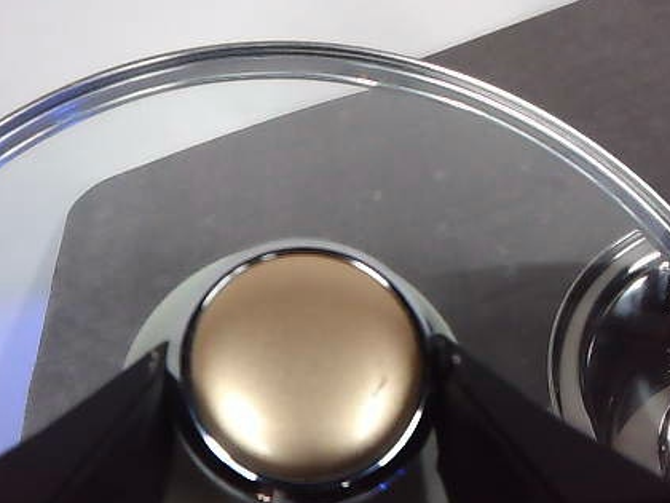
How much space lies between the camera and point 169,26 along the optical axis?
0.765 m

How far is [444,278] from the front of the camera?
2.075ft

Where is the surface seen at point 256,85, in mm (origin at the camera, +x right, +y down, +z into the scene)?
(-94, -197, 848)

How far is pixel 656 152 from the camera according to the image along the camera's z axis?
65.1 centimetres

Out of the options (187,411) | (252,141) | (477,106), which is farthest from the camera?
(252,141)

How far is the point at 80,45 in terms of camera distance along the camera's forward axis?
2.510 feet

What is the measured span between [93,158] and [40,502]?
33.22 inches

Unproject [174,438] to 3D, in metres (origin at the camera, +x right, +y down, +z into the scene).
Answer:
(-0.026, 0.030, 0.118)

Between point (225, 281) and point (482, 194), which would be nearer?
point (225, 281)

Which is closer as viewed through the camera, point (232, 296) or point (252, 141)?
point (232, 296)

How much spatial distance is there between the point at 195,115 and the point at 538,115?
74.8 cm

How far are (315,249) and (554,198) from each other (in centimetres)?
57.2

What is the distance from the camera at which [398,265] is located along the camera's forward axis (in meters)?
0.660

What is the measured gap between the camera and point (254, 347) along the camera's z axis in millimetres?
111

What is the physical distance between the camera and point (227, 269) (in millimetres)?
117

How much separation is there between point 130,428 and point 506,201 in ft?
1.979

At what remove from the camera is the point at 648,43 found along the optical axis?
0.751 meters

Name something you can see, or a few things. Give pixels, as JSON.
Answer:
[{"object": "glass lid", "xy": [262, 55]}]
